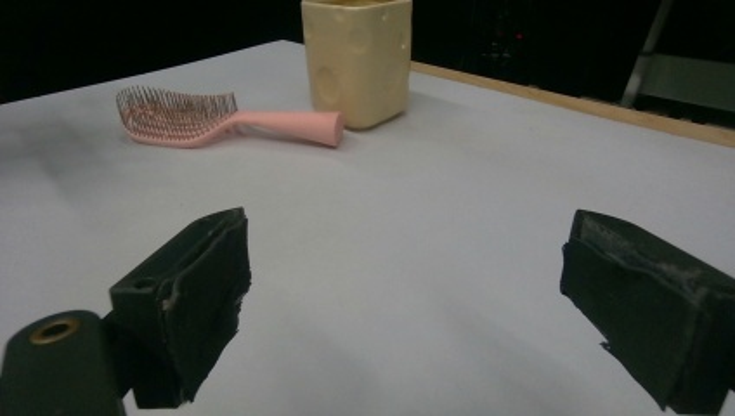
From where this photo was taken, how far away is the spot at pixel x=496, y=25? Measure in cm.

179.1 centimetres

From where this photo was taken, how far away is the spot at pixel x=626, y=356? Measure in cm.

7.1 centimetres

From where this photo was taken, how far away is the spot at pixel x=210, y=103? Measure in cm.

38.2 centimetres

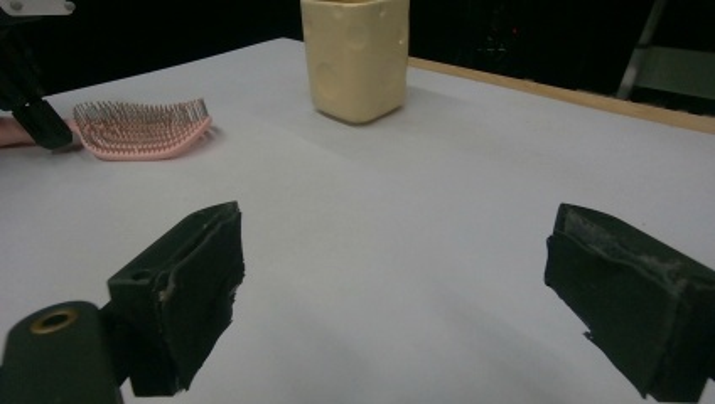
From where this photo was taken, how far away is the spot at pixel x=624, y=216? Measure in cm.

23.9 centimetres

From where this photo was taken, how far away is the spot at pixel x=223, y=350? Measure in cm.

17.5 centimetres

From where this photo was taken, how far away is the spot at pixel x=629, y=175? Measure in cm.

27.6 centimetres

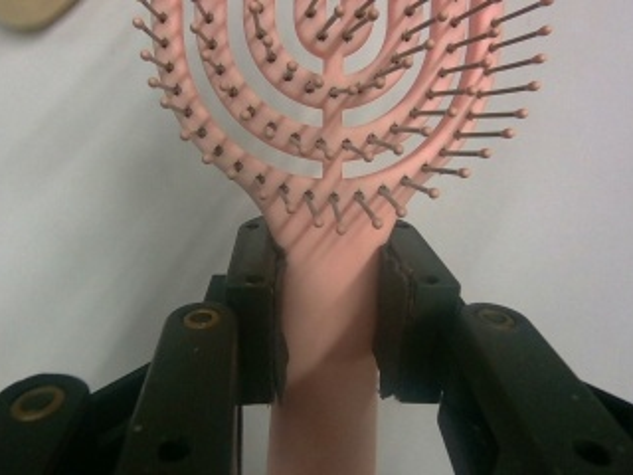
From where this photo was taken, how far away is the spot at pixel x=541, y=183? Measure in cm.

19.1 centimetres

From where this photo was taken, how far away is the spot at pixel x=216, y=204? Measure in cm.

17.7 centimetres

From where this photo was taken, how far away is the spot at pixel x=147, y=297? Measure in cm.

16.6 centimetres

